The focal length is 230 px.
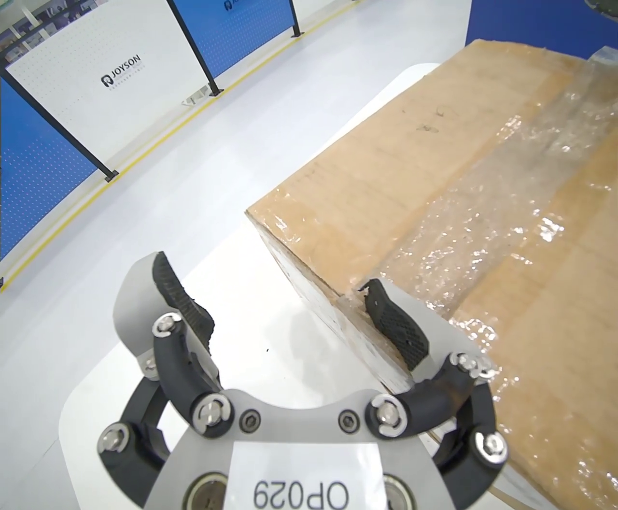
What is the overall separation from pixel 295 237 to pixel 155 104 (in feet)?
9.41

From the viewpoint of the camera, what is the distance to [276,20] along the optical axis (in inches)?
98.08

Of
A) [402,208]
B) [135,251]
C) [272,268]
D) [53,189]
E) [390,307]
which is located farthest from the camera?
[53,189]

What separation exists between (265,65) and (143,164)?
177.5 cm

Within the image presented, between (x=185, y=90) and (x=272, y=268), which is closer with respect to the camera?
(x=272, y=268)

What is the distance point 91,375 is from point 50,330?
1597mm

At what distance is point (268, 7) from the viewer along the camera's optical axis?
235.7 cm

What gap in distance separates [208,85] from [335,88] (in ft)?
4.73

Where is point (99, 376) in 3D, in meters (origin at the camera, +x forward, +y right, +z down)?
(0.312, -0.287, 0.165)

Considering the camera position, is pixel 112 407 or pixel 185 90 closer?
pixel 112 407

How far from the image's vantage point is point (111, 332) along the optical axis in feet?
3.83

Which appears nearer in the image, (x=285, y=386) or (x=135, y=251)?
(x=285, y=386)

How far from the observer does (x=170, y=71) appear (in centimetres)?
208.5

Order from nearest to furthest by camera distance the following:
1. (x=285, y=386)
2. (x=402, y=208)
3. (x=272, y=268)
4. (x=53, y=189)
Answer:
(x=402, y=208) < (x=285, y=386) < (x=272, y=268) < (x=53, y=189)

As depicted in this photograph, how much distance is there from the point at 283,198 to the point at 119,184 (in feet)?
8.41

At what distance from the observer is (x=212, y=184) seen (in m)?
1.61

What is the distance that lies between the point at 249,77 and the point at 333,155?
308.5cm

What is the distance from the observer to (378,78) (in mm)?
1793

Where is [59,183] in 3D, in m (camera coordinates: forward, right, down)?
(1.902, -2.130, -0.680)

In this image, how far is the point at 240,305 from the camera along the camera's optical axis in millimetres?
326

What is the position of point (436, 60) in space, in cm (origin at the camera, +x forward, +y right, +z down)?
(174.3, 109.9, -160.9)

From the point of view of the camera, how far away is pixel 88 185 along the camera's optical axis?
6.832ft

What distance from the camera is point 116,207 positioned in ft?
6.01
